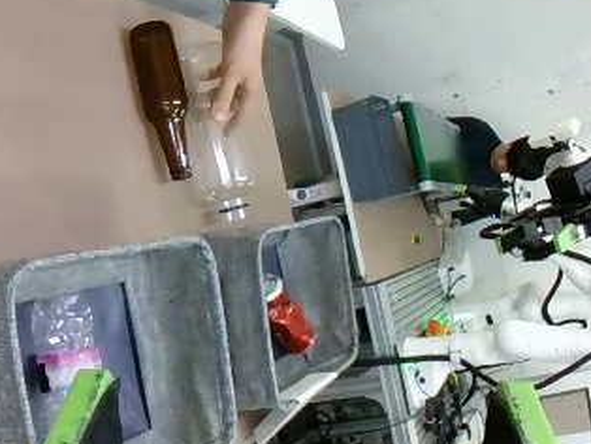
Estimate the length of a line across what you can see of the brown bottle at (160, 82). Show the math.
True span ~ 19.7 cm
Edge pixels: (147, 24), (182, 180)
Span in the image = sqrt((182 - 147)**2 + (180 - 24)**2) = 160 px
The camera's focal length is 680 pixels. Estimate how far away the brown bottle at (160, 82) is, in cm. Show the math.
Distance = focal length * true span / span in the image = 680 * 19.7 / 160 = 83.7 cm
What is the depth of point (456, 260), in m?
2.742
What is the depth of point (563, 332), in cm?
231.5
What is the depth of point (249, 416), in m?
0.848
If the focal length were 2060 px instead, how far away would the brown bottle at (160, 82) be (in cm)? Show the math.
Distance = focal length * true span / span in the image = 2060 * 19.7 / 160 = 253.6 cm
